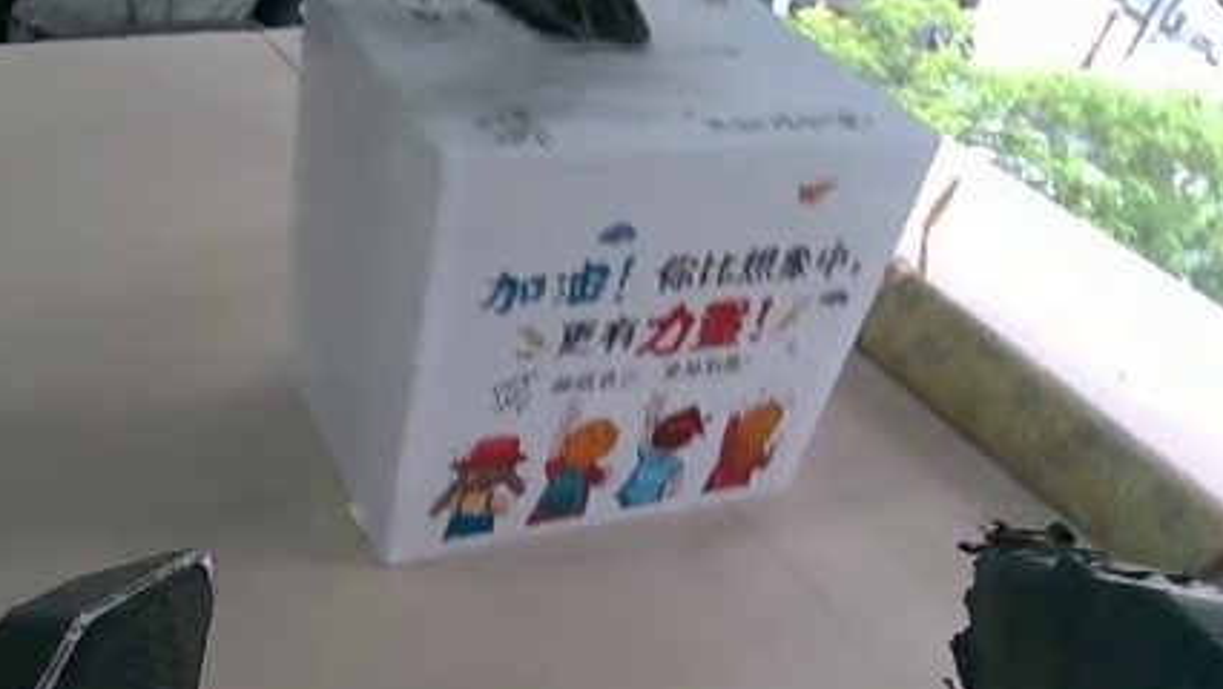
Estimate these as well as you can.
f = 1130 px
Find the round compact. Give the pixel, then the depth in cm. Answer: Not found.
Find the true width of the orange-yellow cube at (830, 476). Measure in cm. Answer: Can't see any orange-yellow cube.
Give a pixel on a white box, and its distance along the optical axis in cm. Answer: (581, 242), 29.5 cm
